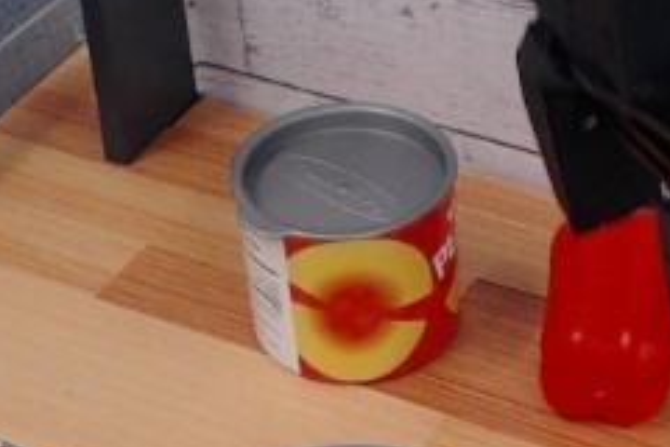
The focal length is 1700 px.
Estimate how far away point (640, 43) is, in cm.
35.3
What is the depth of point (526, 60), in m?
0.405
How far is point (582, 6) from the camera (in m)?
0.361
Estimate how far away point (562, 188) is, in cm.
42.9
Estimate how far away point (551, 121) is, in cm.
40.9
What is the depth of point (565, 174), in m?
0.423
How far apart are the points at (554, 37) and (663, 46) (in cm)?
5.3
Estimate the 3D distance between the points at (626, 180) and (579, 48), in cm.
6.4
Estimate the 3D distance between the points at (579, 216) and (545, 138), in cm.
2.6
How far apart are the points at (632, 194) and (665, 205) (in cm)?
7.2
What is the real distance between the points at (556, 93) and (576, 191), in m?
0.032
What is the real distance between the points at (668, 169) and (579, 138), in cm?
4.3
